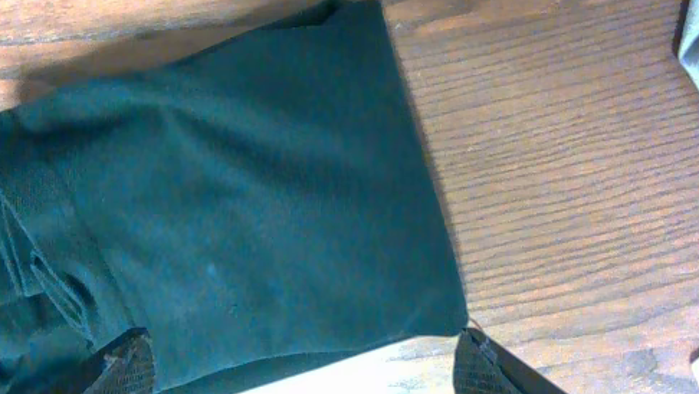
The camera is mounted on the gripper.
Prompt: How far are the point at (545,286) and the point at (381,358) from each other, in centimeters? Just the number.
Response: 9.2

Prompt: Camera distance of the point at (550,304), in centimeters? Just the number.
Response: 25.3

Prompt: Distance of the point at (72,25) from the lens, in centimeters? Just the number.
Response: 19.3

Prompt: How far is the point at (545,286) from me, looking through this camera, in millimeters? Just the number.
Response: 250

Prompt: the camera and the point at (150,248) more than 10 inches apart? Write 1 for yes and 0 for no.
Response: 0

